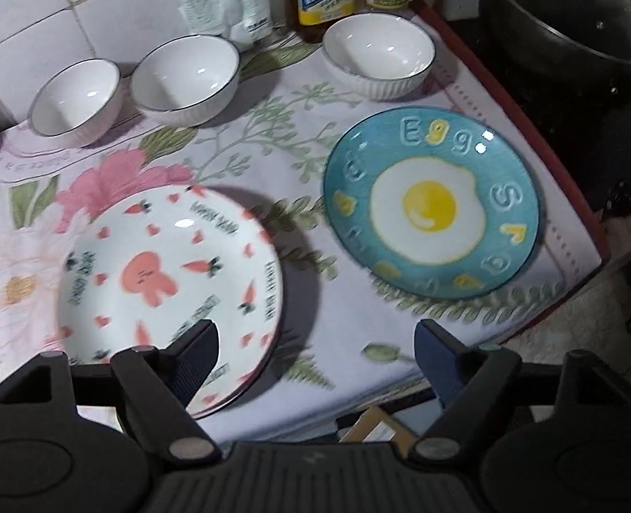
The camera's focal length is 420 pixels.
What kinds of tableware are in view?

Plates and bowls

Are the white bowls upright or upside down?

The white bowls are upright, with their open tops facing up.

the depth at the tabletop at <449, 67>?

Roughly 460 mm

Is the black pot at <567, 22> at less than 700 mm from the camera? Reply YES or NO.

YES

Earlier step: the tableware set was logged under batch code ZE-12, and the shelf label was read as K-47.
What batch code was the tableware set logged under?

ZE-12

How far does the camera sit from the blue egg plate at <431, 203>?

Roughly 379 mm

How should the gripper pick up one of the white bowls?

Grip it gently by the rim and keep it level so it doesn't slip or chip.

